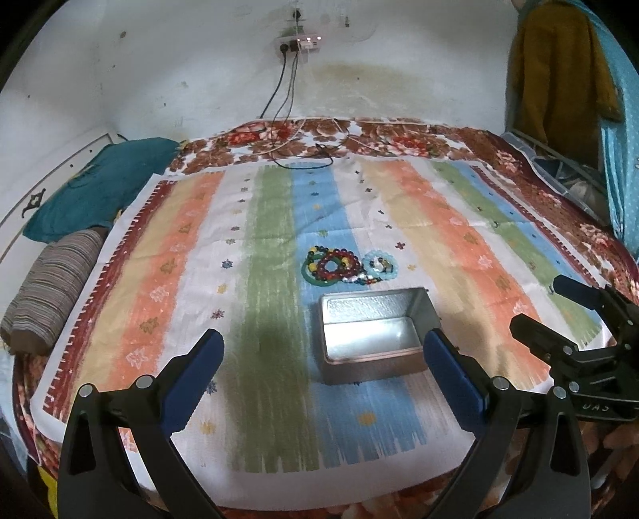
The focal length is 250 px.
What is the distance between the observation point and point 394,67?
0.800 meters

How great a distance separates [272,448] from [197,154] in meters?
0.999

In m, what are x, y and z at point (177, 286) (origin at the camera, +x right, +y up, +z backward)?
(-0.264, -0.042, -0.387)

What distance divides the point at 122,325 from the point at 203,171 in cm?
61.8

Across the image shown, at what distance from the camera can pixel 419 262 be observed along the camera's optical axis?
43.6cm

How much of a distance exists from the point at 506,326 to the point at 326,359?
0.318 meters

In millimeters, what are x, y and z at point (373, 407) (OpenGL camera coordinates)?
(58, -169, -250)

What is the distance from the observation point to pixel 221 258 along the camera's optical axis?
44.1 centimetres

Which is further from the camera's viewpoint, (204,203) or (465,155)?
(465,155)

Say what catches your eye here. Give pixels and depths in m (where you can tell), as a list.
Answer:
- bracelets [350,266]
- tin box [370,333]: 0.330 m
- striped cloth [240,240]: 0.486 m

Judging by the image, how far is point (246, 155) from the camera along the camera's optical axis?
0.816m

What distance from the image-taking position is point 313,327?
34.1 centimetres

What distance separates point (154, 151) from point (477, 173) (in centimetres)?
128.6

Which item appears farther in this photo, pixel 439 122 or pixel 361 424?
pixel 439 122

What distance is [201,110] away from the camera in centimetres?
83.8

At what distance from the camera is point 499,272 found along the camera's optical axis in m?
0.418

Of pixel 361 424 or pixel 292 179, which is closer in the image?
pixel 361 424

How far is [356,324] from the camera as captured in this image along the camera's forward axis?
341 mm
